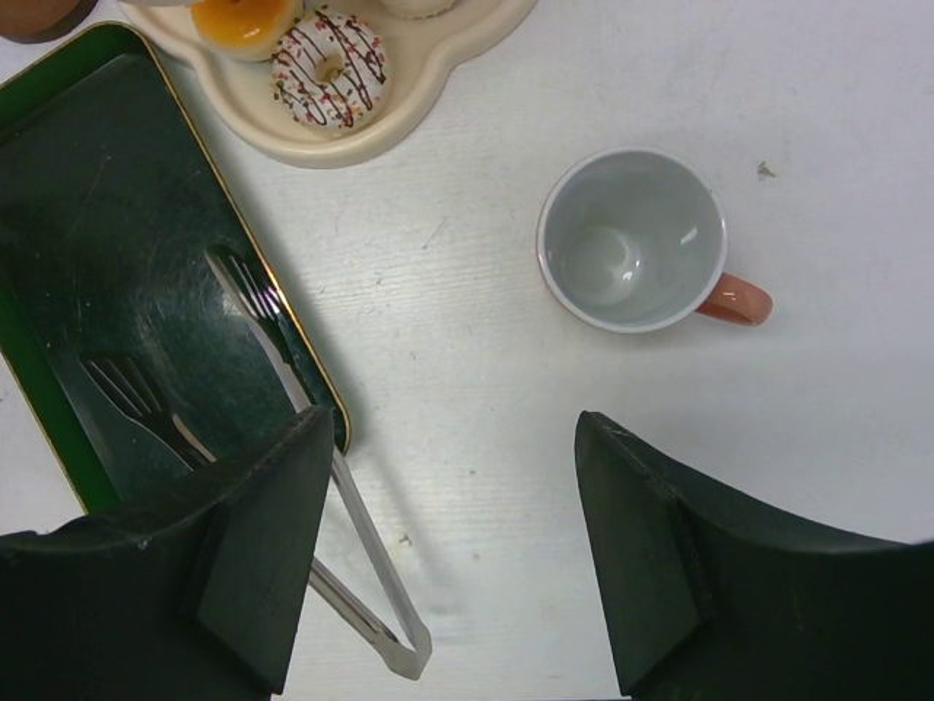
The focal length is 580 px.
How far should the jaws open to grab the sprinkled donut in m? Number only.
0.066
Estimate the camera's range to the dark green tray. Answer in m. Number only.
0.374
